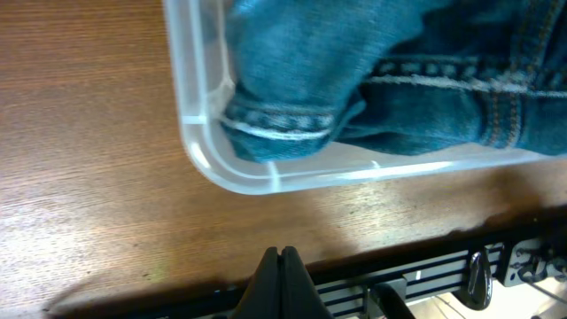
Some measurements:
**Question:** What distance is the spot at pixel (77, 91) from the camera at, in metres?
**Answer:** Depth: 0.207m.

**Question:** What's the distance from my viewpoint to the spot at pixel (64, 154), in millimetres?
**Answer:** Somewhere near 220mm.

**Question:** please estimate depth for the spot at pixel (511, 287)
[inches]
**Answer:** It's about 15.3in away.

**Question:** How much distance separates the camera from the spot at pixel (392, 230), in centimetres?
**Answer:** It's 31.3cm away.

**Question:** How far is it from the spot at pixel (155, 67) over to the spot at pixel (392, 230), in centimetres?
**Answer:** ~27.8cm

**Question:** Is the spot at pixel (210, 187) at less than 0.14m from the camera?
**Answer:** no

